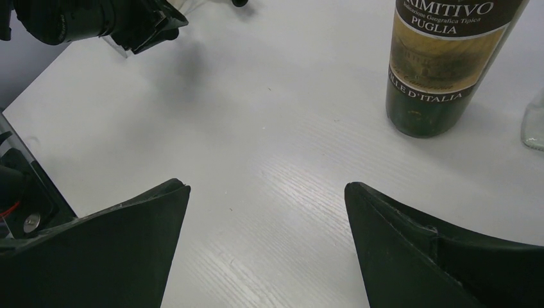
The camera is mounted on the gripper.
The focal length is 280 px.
how far left-right is the bottle at (450, 32) relative to the hand

right: 4in

What's the camera's distance to the bottle at (450, 32)?

6in

